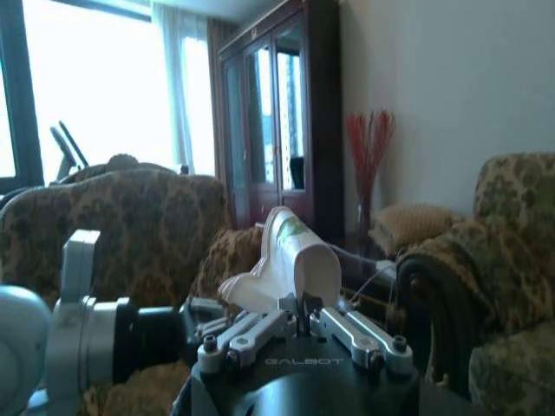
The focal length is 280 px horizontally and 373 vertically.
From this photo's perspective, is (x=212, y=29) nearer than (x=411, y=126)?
No

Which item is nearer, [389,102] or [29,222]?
[29,222]

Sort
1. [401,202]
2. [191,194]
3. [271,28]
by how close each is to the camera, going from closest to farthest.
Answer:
[191,194] → [401,202] → [271,28]

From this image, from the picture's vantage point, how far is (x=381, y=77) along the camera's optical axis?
230.4 centimetres

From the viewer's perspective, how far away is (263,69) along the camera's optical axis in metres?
2.858

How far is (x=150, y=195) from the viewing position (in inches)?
56.14

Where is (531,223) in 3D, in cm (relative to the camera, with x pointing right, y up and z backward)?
(123.6, -4.3, -137.7)

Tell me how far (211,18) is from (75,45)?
4.883ft

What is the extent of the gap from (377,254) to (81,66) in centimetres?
312.2

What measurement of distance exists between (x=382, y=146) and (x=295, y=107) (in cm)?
82.2

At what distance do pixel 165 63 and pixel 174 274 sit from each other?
2.503 metres

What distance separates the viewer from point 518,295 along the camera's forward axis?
3.650ft

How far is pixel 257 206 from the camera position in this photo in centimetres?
312.5

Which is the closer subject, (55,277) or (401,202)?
(55,277)

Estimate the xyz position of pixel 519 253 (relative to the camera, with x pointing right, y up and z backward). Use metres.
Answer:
(1.039, -0.137, -1.217)

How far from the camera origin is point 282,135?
2720 mm

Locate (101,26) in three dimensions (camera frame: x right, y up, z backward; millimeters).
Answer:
(-1873, 1450, -2911)

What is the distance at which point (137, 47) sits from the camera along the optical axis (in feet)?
10.255

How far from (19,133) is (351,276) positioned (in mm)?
3020

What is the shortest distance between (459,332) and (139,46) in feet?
11.562

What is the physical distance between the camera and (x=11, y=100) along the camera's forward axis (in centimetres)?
248.2

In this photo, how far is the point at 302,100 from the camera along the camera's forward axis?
2.423 meters

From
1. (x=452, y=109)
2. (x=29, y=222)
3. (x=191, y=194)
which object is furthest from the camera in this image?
(x=452, y=109)
